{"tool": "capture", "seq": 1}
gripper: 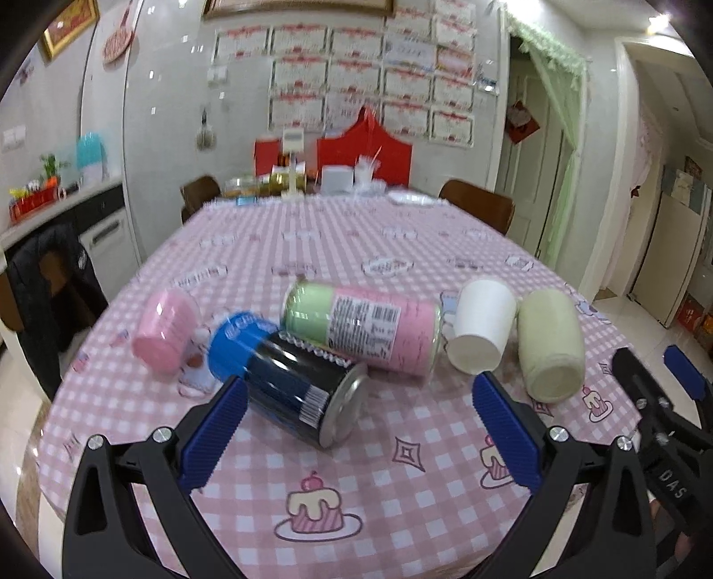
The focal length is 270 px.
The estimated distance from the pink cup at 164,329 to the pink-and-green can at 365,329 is 18.2 cm.
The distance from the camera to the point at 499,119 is 123.9 cm.
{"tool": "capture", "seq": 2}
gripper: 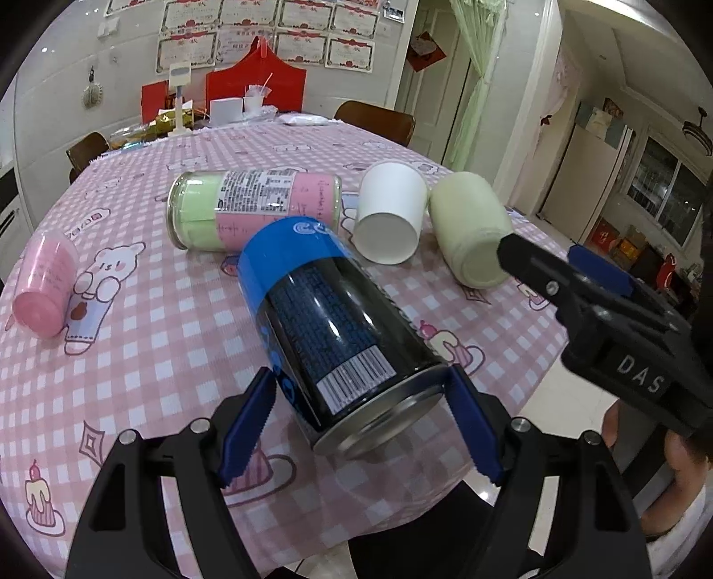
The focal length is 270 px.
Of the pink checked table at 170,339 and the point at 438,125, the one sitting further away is the point at 438,125.
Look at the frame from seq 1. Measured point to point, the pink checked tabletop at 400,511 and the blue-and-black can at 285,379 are 12.0 cm apart.
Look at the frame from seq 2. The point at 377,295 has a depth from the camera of 11.3 cm.
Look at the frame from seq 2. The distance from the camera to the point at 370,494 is 10.7 cm.
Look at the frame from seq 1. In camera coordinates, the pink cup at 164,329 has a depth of 20.3 cm.
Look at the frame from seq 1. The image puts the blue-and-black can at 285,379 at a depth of 16.5 cm.
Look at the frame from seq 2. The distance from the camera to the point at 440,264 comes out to 25.6 cm.
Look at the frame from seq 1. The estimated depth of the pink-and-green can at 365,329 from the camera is 21.9 cm.
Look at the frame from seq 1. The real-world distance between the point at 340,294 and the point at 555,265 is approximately 245.2 cm.
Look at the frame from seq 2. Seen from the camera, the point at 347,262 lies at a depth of 12.4 cm.
